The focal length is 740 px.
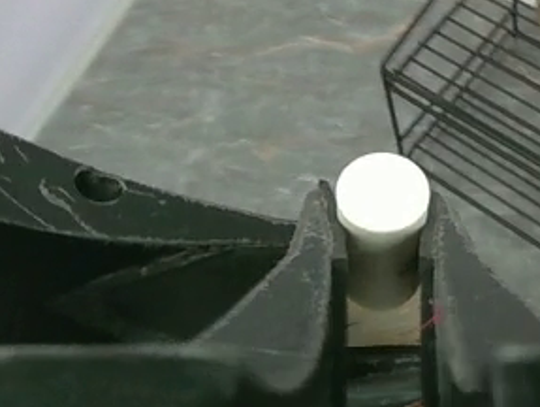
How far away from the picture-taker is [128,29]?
91.0 cm

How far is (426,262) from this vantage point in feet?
0.35

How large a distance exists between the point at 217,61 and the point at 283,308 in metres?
0.78

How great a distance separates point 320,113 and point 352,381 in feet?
2.12

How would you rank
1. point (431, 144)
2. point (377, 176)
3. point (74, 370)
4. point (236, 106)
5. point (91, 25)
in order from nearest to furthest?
point (74, 370)
point (377, 176)
point (431, 144)
point (236, 106)
point (91, 25)

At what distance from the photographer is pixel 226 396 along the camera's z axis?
0.04m

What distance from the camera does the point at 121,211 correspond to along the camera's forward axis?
0.494 ft

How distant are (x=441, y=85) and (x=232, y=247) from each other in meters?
0.64

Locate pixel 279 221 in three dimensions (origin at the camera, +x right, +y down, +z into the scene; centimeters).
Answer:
(0.2, 0.4, 16.5)

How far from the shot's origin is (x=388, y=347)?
0.508 ft

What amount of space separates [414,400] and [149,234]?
6.6cm

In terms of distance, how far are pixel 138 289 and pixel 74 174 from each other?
0.092 ft

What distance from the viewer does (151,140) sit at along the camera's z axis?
0.83m

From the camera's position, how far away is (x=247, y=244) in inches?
6.24

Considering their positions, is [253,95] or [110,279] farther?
[253,95]

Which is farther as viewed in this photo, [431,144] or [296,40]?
[296,40]

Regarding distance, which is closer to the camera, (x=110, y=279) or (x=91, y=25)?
(x=110, y=279)

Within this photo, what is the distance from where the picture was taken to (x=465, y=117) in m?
0.71

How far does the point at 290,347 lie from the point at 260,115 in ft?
2.40

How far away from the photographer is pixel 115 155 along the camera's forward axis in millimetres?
830

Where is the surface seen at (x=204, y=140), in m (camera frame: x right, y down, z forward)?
(-0.068, -0.069, 0.808)

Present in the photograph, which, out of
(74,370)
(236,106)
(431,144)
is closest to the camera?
(74,370)

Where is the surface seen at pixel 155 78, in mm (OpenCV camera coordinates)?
(-129, -145, 866)
